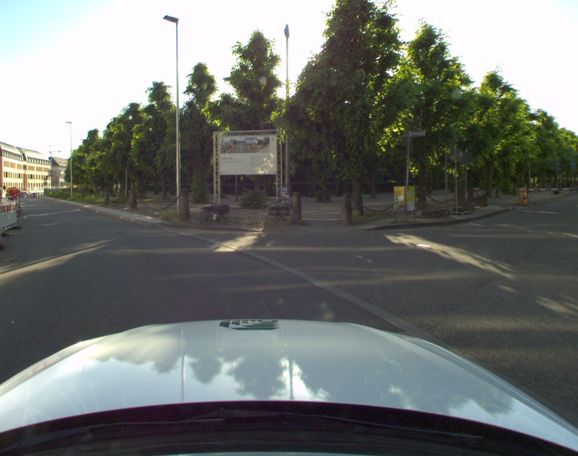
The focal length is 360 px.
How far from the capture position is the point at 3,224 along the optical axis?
8781 millimetres

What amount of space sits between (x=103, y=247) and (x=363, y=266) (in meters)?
6.39

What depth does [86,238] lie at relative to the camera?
34.4 feet

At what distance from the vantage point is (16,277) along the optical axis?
231 inches

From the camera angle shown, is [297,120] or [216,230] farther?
[297,120]

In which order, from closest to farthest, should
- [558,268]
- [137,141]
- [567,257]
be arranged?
[558,268], [567,257], [137,141]

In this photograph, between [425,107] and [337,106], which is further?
[425,107]

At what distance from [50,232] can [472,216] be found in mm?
16085

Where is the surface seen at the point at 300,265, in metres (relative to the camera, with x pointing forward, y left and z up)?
(6.85, -0.16, -0.67)

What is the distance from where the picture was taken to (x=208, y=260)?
24.8 ft

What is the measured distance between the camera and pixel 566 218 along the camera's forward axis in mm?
15463

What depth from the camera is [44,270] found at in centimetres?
638

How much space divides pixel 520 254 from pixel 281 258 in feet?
15.8

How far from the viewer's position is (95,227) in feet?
44.3

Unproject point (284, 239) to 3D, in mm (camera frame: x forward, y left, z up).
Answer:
(9979, 174, -286)

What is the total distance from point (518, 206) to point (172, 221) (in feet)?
64.5

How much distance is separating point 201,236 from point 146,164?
22383 millimetres

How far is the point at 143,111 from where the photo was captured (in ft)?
97.2

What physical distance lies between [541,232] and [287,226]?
7372mm

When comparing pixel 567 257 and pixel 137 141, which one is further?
pixel 137 141

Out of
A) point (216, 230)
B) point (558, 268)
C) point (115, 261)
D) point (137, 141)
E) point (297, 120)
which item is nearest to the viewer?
point (558, 268)

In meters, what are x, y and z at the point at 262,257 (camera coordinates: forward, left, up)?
(7.57, 0.60, -0.59)

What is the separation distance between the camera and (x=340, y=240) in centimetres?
977
